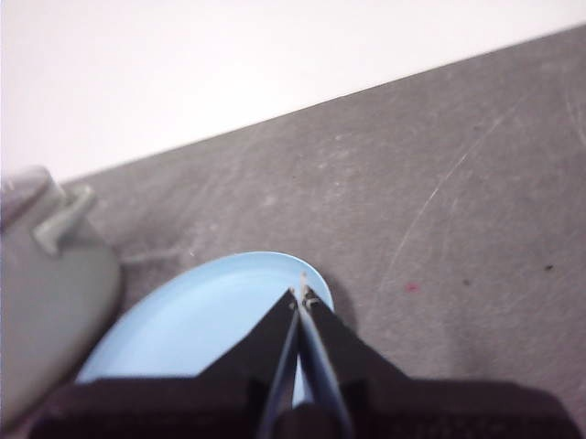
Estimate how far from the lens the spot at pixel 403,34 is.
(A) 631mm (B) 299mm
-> (A)
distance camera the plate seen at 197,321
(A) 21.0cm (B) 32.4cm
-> (B)
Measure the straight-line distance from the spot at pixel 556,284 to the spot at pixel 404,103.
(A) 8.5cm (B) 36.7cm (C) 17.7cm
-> (B)
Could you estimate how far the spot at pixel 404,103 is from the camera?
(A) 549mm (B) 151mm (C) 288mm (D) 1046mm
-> (A)
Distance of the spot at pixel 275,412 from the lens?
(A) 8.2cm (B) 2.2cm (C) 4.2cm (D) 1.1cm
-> (A)
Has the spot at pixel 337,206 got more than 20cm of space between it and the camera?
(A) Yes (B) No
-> (A)
